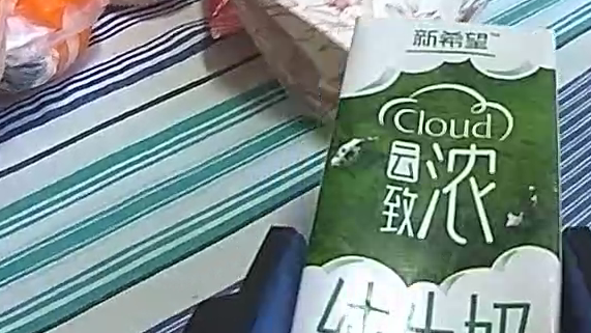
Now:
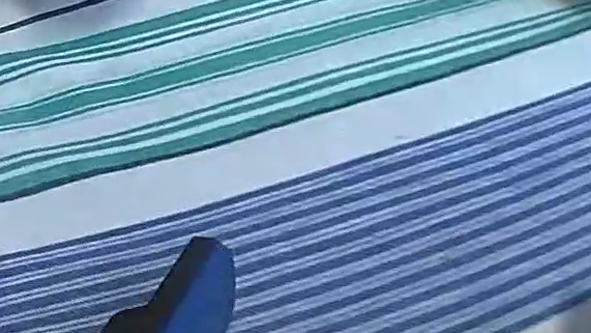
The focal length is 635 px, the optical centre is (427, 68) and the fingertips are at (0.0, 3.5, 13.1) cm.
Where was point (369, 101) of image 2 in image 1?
[169, 267]
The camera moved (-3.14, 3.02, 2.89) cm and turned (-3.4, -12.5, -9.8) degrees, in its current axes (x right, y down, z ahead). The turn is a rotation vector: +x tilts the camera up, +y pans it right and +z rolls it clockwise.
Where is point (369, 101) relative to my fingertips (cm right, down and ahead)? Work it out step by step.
Match in image 1: (169, 267)
Lens distortion: too large to triangulate
Depth by eye ≈ 16.1 cm
Right of the camera = (x − centre x) × depth ÷ focal length = (369 − 427) × 16.1 ÷ 635 = -1.5 cm
Down from the camera = (y − centre y) × depth ÷ focal length = (101 − 68) × 16.1 ÷ 635 = 0.8 cm
Offset = (right, down, depth) − fingertips = (-1.5, 0.8, 16.1) − (0.0, 3.5, 13.1) = (-1.5, -2.7, 3.0) cm
Would closing now pinch that exact spot? no
